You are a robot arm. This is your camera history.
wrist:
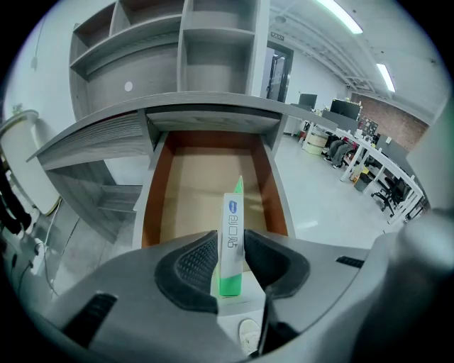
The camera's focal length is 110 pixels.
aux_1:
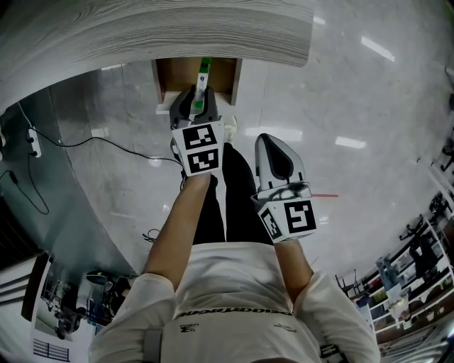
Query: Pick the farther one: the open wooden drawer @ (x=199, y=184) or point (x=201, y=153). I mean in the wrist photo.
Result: point (x=201, y=153)
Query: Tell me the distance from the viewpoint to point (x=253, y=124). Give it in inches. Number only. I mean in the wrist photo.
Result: 6.8
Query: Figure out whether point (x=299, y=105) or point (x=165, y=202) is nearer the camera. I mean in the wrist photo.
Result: point (x=165, y=202)
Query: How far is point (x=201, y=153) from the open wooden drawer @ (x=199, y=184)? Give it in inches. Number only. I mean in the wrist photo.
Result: 3.1
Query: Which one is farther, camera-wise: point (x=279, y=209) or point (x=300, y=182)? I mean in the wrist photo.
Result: point (x=300, y=182)
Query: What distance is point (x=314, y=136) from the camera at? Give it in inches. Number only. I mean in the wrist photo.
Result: 74.1
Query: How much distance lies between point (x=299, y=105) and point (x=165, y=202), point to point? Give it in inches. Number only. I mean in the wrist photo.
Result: 127.4
